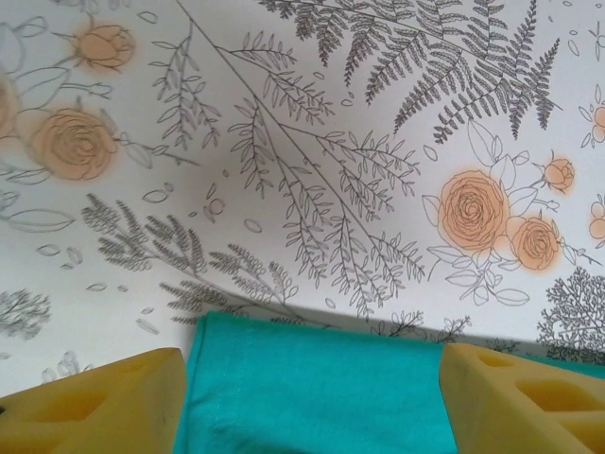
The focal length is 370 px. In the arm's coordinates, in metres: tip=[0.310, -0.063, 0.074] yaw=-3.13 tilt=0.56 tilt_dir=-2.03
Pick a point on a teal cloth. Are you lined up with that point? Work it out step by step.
Teal cloth: pixel (276, 388)
Spot straight below the gripper: (271, 315)
Gap right in the picture ≈ 0.001 m
Gap up in the picture ≈ -0.028 m
Picture right, in the arm's axes = (cos(yaw), sin(yaw)) = (cos(-3.13), sin(-3.13)) = (-1.000, -0.012)
Picture up, in the arm's axes = (-sin(yaw), cos(yaw)) = (0.012, -1.000)
Move = gap right * picture right + gap up * picture up = 0.001 * (-1.000, -0.012) + (-0.028) * (0.012, -1.000) = (-0.001, 0.028) m
New position = tip + move = (0.310, -0.063) + (-0.001, 0.028) = (0.309, -0.035) m
Length of the move = sqrt((-0.001)^2 + 0.028^2) = 0.028 m
Lined up (within 0.02 m)? 0.028 >= 0.02, so no
